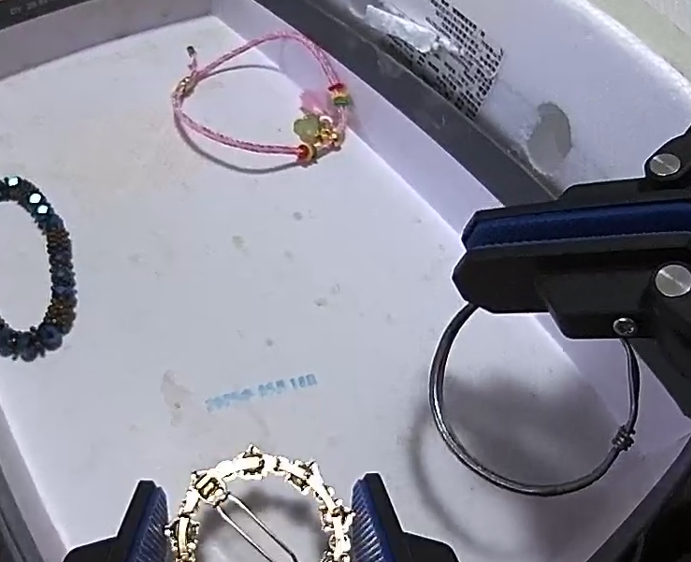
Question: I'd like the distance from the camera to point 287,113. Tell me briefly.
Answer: It's roughly 23.1cm from the lens.

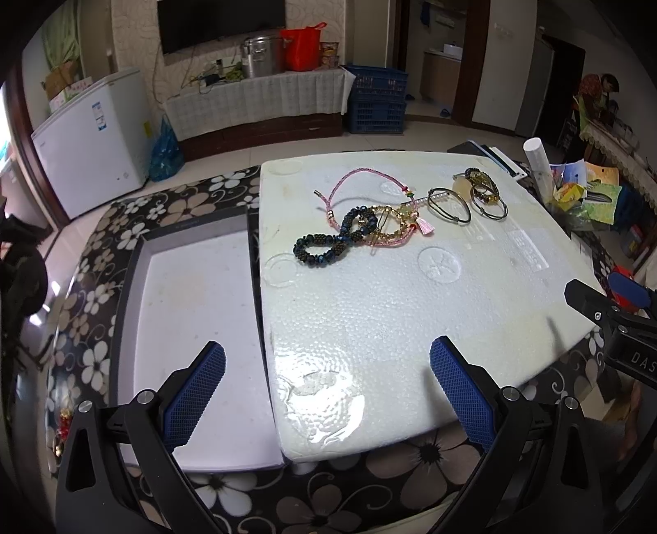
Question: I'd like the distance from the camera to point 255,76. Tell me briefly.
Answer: It's roughly 116.4cm from the lens.

